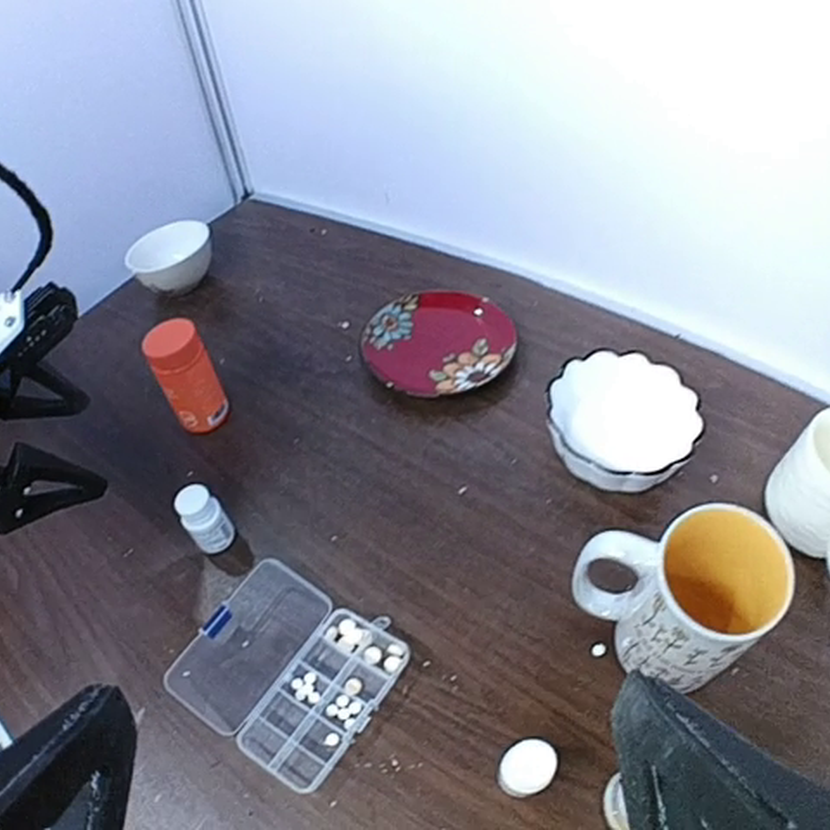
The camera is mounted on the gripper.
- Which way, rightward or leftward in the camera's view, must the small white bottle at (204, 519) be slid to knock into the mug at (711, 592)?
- Rightward.
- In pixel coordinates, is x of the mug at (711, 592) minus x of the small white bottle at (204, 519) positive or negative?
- Positive.
